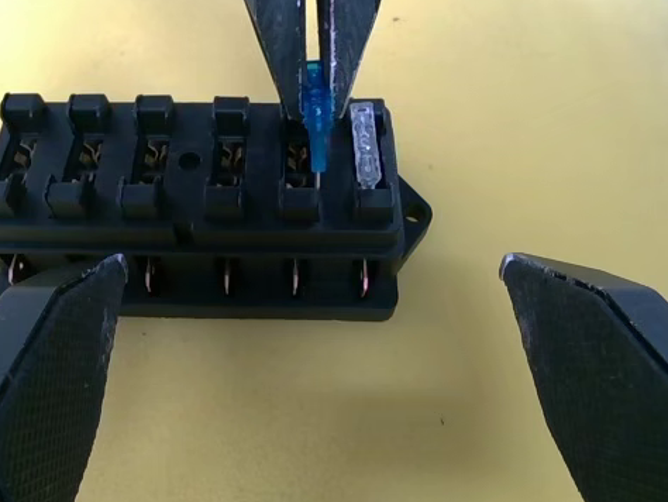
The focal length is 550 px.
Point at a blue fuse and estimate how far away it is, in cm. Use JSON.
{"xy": [316, 117], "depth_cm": 10.1}
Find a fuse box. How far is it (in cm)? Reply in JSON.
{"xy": [199, 195], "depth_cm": 11.2}
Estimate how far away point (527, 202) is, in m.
0.136
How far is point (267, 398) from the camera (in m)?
0.114
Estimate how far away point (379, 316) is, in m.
0.120
